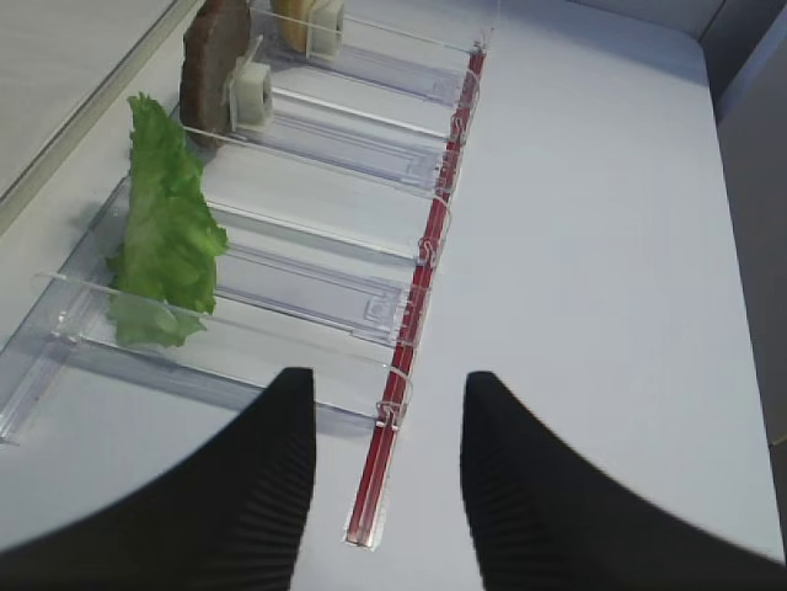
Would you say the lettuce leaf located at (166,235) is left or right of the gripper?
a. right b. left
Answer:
b.
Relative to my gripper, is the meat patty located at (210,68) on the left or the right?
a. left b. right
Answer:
a.
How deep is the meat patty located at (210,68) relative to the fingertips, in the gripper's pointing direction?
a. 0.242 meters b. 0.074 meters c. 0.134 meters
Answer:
a.
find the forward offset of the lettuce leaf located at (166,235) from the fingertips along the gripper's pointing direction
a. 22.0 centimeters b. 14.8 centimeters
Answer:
b.
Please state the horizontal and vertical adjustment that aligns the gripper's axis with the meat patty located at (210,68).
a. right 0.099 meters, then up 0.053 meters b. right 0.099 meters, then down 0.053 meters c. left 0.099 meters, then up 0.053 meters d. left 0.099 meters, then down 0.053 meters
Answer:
c.
